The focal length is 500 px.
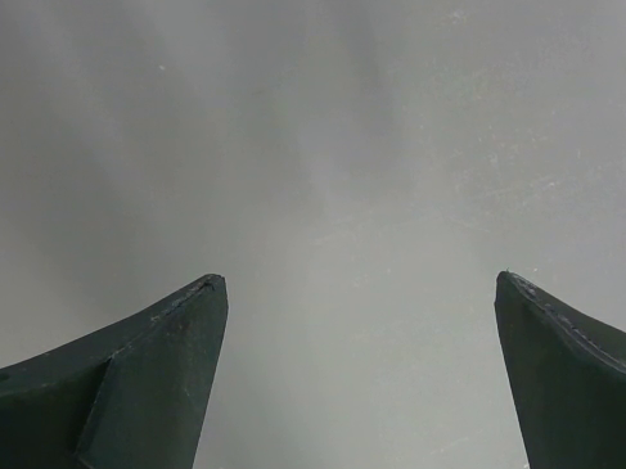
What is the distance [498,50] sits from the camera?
8.23 inches

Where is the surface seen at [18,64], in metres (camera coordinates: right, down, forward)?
(-0.111, -0.064, 0.196)

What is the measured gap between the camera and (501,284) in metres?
0.14

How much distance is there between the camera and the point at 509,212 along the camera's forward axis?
23.7 centimetres

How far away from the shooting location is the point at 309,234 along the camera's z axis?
231 mm

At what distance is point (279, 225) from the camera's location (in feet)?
0.75

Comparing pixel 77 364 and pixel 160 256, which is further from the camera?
pixel 160 256

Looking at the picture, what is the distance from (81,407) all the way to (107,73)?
158 mm

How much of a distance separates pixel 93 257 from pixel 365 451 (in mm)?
175

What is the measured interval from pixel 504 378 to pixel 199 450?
16.8 cm

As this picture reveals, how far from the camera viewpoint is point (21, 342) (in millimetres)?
236

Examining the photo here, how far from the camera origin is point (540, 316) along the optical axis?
10.8 cm

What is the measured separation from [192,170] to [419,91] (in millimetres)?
103

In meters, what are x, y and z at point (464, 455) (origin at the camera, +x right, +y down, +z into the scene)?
(0.089, 0.130, 0.289)

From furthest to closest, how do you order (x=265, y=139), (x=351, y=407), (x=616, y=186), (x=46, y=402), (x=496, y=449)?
1. (x=496, y=449)
2. (x=351, y=407)
3. (x=616, y=186)
4. (x=265, y=139)
5. (x=46, y=402)

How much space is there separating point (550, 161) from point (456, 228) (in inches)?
2.16

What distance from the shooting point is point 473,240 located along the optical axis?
24.0 centimetres

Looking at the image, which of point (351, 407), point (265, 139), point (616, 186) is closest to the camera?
point (265, 139)

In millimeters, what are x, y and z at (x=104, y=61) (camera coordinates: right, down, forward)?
(-80, -67, 198)

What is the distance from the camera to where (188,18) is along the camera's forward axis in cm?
19.5

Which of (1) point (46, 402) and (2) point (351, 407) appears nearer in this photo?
(1) point (46, 402)

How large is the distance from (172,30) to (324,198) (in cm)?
9.1

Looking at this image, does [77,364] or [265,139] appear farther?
[265,139]
